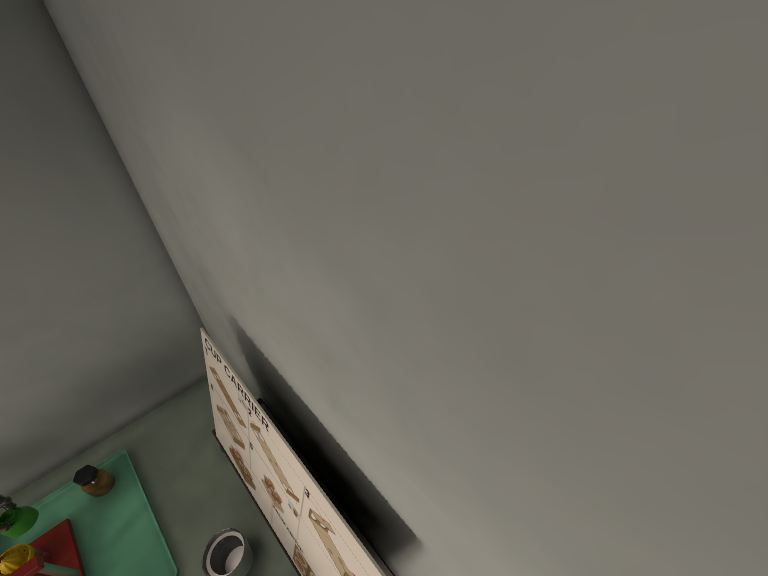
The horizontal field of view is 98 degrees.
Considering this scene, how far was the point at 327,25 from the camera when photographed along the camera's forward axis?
4.56 inches

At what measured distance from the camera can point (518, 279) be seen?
0.107m

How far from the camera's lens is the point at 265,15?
5.40 inches

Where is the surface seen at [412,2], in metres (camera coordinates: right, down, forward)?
(0.008, -0.078, 0.091)

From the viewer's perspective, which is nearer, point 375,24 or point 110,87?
point 375,24

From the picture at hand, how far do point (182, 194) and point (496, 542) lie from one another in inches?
17.71

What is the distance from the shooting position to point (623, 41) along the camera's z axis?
64mm

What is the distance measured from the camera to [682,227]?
71 mm

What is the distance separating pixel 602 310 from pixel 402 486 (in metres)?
0.272

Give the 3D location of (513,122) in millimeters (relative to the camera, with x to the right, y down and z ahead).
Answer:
(33, -43, 86)

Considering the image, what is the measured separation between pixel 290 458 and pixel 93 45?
519 mm

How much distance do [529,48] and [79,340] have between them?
97.8 cm

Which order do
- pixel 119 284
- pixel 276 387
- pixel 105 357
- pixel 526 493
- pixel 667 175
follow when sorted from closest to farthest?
pixel 667 175, pixel 526 493, pixel 276 387, pixel 119 284, pixel 105 357

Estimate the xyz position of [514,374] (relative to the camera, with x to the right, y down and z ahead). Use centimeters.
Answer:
(5.0, 3.3, 12.9)

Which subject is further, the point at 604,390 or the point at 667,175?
the point at 604,390

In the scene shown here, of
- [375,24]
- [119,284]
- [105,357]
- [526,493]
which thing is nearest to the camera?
[375,24]

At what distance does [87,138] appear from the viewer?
1.867ft

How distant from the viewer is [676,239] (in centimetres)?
7.3

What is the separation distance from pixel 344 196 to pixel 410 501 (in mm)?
281

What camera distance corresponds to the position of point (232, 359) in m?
0.826

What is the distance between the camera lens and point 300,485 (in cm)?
39.9

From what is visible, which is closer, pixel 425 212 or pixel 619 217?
pixel 619 217

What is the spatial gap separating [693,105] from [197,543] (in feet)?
3.439
